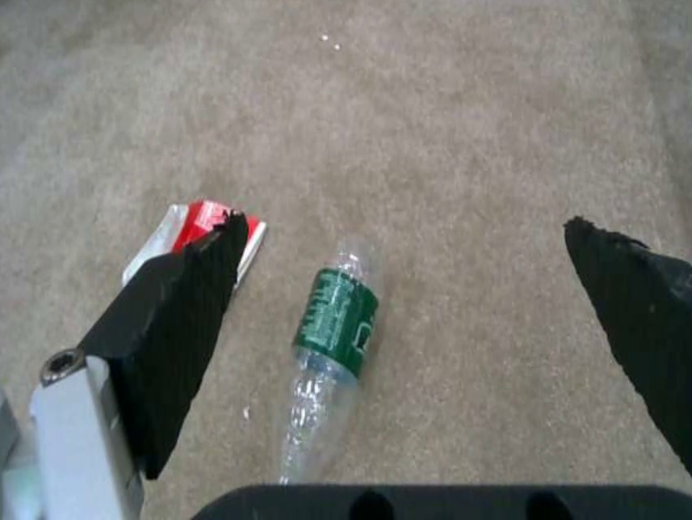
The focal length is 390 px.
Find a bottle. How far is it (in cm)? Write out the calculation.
Position in the image: (334, 332)
Endpoints: (292, 354), (360, 371)
Apparent span = sqrt((360 - 292)^2 + (371 - 354)^2) = 70 px
True span: about 5.5 cm
Distance from the camera = focal length * true span / apparent span = 390 * 5.5 / 70 = 30.6 cm
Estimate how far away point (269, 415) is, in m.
0.341
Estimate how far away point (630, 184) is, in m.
0.417
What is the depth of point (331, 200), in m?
0.444
